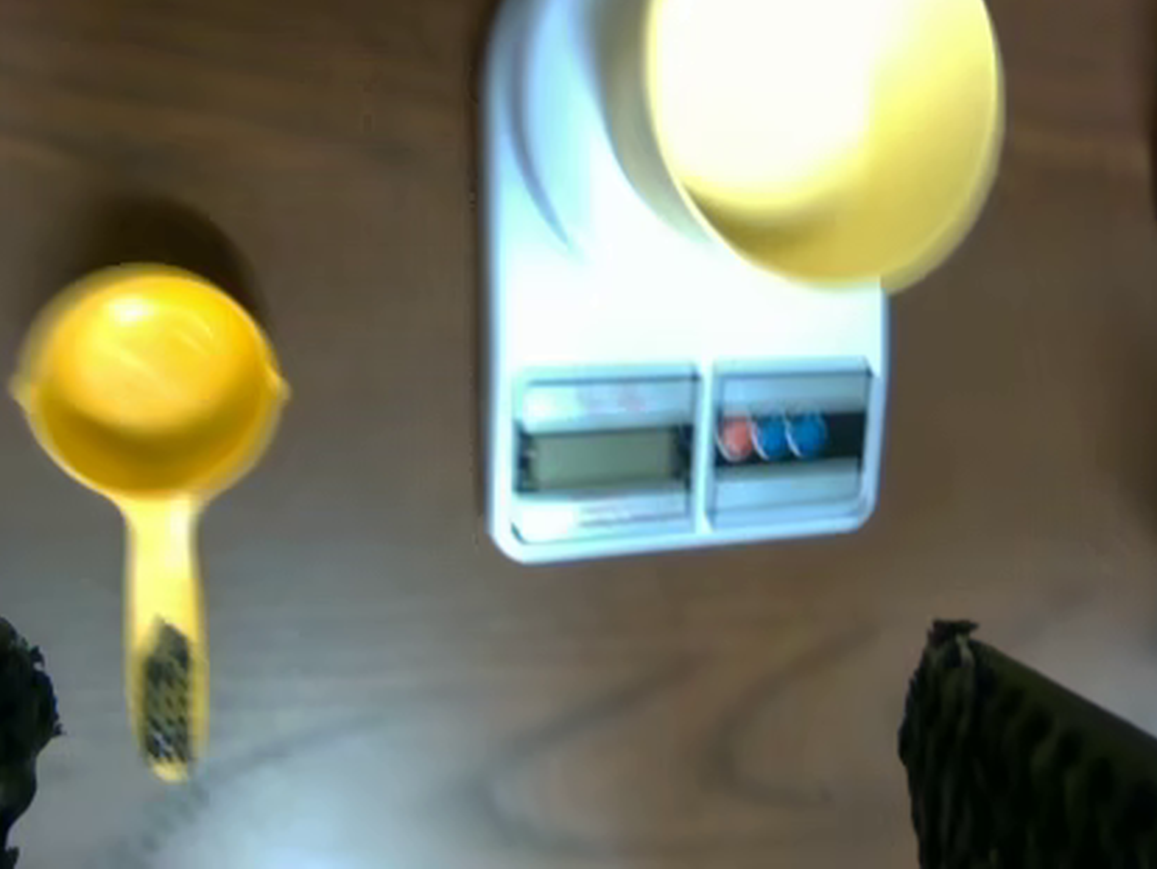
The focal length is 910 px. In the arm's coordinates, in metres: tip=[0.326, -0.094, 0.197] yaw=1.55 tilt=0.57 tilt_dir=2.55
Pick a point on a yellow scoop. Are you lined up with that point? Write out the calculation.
Yellow scoop: at (146, 384)
Where the gripper would land: (272, 479)
Offset right in the picture ≈ -0.038 m
Offset up in the picture ≈ 0.030 m
Picture right, in the arm's axes = (cos(yaw), sin(yaw)) = (cos(1.55), sin(1.55)) = (0.021, 1.000)
Picture up, in the arm's axes = (-sin(yaw), cos(yaw)) = (-1.000, 0.021)
Move = offset right · picture right + offset up · picture up = -0.038 · (0.021, 1.000) + 0.030 · (-1.000, 0.021) = (-0.031, -0.037) m
Target = tip + move = (0.326, -0.094) + (-0.031, -0.037) = (0.295, -0.131) m
Distance to move = √((-0.031)² + (-0.037)²) = 0.048 m
Lined up (within 0.02 m)? 0.048 ≥ 0.02, so no
